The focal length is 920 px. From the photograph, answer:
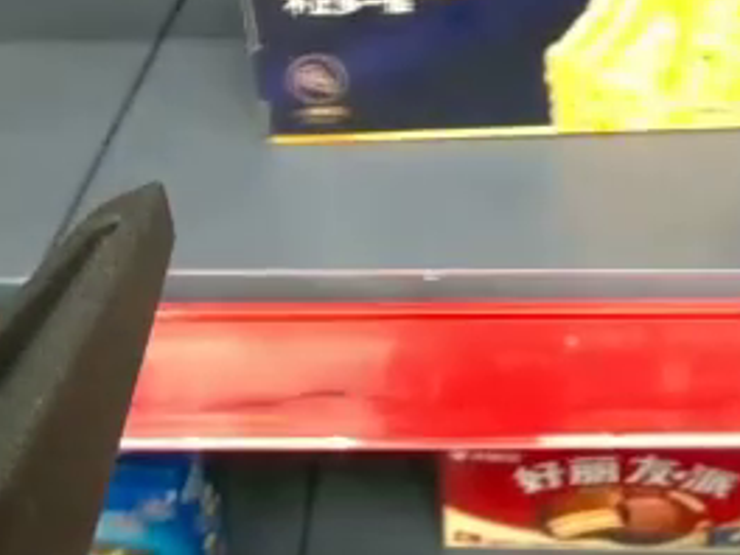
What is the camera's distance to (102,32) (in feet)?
1.183

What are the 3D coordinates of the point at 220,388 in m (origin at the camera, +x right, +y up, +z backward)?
(-0.039, -0.030, -0.256)

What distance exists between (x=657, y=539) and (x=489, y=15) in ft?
1.564

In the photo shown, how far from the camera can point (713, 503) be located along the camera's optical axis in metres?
0.609

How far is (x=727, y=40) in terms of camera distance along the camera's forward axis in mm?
282

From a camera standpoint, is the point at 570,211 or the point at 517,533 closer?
the point at 570,211

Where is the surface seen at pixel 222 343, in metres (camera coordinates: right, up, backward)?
(-0.038, -0.017, -0.251)

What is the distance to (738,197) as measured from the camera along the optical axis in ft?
0.867

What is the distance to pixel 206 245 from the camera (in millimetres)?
261

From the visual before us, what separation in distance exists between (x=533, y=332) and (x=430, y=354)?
0.092 ft

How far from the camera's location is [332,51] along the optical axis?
0.284 m

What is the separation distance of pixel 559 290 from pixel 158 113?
0.491 ft

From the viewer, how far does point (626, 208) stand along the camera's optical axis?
0.864 ft

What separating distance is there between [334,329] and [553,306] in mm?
58

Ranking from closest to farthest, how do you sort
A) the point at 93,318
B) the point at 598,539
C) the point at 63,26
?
the point at 93,318, the point at 63,26, the point at 598,539

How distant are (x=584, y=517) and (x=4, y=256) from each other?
476 mm

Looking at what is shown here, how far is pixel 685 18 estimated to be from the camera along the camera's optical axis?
0.279 metres

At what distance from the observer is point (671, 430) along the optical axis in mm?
251

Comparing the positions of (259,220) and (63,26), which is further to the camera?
(63,26)

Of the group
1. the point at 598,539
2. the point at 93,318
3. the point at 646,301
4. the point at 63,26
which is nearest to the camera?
the point at 93,318

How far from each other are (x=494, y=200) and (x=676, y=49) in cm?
7.9

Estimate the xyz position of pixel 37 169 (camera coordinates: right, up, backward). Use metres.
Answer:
(-0.100, 0.033, -0.293)

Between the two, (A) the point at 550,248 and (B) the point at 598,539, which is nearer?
(A) the point at 550,248
